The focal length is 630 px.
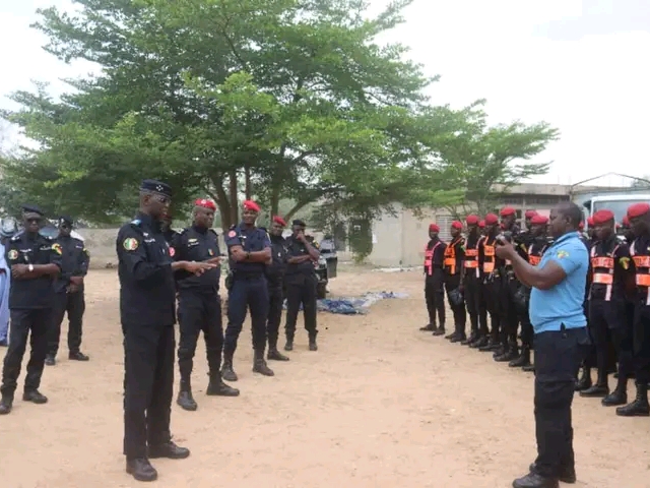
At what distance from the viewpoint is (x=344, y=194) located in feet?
45.3

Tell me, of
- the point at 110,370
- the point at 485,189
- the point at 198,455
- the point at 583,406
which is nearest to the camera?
the point at 198,455

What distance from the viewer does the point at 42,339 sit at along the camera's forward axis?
21.5 feet

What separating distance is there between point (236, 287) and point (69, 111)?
740cm

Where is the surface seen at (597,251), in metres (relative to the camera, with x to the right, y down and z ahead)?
(2.93, 0.08, 6.71)

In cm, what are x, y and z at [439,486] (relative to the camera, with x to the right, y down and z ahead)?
(79, 168, 433)

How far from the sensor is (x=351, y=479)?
4.46 m

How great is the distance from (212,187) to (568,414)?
10981 millimetres

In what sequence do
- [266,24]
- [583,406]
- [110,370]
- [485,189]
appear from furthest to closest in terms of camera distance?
[485,189], [266,24], [110,370], [583,406]

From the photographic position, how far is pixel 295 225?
9903 mm

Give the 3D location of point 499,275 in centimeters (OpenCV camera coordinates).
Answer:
(251, 45, 900)

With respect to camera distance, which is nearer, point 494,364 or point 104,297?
point 494,364

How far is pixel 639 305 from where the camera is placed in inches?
232

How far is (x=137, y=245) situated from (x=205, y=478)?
68.5 inches

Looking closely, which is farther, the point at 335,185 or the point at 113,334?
the point at 335,185

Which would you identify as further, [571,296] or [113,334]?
[113,334]

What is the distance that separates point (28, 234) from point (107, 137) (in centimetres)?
454

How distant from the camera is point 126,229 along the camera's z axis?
452cm

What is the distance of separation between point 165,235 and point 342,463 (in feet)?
7.78

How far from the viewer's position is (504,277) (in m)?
8.83

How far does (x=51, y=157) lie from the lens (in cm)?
1127

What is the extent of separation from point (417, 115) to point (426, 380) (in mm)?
6729

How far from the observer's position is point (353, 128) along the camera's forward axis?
10574 mm
